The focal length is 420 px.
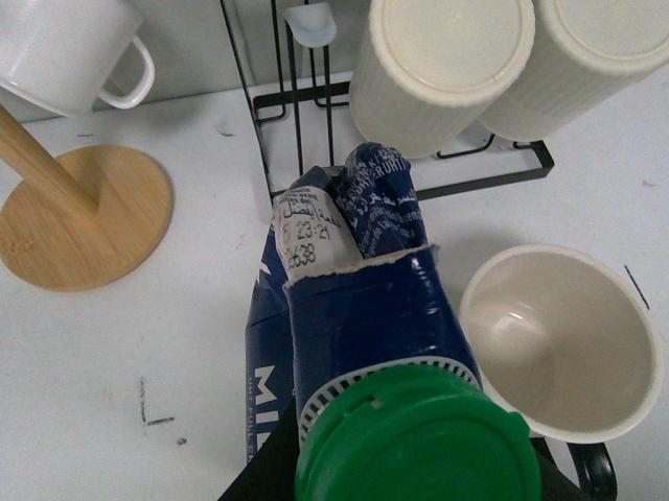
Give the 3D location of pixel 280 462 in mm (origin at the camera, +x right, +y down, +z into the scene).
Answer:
(-8, 31, 63)

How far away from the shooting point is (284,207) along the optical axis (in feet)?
0.234

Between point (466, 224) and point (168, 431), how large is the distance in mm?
255

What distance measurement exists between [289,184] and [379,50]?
16.6 cm

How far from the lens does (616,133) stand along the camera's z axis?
0.365 m

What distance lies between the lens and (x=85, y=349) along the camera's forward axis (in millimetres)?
284

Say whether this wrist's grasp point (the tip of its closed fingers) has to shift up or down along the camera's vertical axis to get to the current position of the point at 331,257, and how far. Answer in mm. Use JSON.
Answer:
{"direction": "up", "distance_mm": 21}

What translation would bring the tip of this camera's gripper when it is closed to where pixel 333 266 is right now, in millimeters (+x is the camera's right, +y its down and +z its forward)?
(-9, -20, -42)

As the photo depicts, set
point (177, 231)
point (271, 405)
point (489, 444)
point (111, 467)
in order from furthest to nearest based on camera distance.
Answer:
point (177, 231) → point (111, 467) → point (271, 405) → point (489, 444)

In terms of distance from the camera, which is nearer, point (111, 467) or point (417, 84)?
point (417, 84)

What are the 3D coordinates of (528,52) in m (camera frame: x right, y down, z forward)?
(0.088, -0.093, 0.188)

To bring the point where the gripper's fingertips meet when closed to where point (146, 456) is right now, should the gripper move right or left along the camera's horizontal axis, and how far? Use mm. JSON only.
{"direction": "left", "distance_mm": 124}

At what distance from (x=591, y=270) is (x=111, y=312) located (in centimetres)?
30.4

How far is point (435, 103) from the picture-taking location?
0.188 m

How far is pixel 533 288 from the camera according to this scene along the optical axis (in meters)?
0.250

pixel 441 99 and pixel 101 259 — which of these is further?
pixel 101 259

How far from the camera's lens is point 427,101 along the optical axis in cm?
18.8

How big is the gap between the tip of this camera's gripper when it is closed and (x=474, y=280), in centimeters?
12.3

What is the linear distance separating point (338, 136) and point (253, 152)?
73 millimetres

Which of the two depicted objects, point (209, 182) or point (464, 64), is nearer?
point (464, 64)

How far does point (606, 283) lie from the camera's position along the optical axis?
210mm

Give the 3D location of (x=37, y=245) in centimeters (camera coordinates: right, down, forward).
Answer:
(-21.9, -0.8, 30.4)

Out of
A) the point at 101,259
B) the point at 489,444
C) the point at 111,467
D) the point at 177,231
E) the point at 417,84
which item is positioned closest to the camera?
the point at 489,444

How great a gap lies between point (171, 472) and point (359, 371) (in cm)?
24.9

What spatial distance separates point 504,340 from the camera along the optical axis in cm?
27.7

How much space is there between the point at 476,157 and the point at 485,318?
0.143 metres

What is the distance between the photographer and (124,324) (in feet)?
0.955
